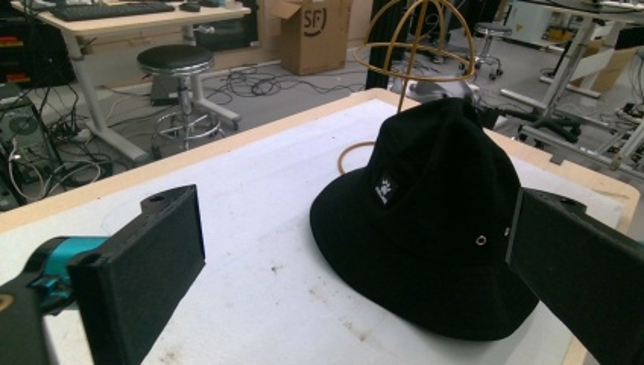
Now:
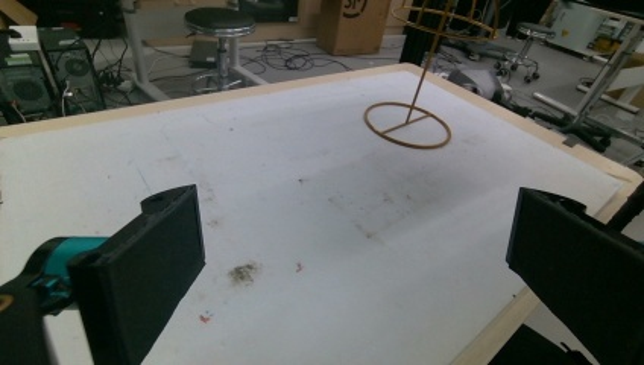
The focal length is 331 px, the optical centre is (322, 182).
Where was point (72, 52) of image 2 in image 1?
[15, 110]
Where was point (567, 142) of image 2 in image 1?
[553, 159]
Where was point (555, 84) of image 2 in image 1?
[518, 78]
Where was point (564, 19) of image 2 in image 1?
[516, 14]
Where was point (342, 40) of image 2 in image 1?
[306, 59]
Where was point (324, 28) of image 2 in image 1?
[286, 49]
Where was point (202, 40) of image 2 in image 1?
[162, 77]
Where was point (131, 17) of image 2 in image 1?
[79, 64]
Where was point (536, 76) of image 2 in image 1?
[500, 73]
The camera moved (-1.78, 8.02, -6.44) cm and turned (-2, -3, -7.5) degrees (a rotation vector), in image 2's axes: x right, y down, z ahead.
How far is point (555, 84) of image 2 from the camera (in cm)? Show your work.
Same point in image 1: (518, 78)
Lens distortion: small
Without the rotation = (518, 78) rotated by (2, 3, 7.5) degrees = (558, 90)
Shift in y = 90 - 84 = 6 px, too small to triangulate
Estimated depth ~ 306.5 cm
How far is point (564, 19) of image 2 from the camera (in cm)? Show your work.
Same point in image 1: (516, 14)
Lens distortion: small
Without the rotation = (516, 14) rotated by (2, 3, 7.5) degrees = (566, 23)
Shift in y = 23 - 19 = 4 px, too small to triangulate
Estimated depth ~ 371.3 cm
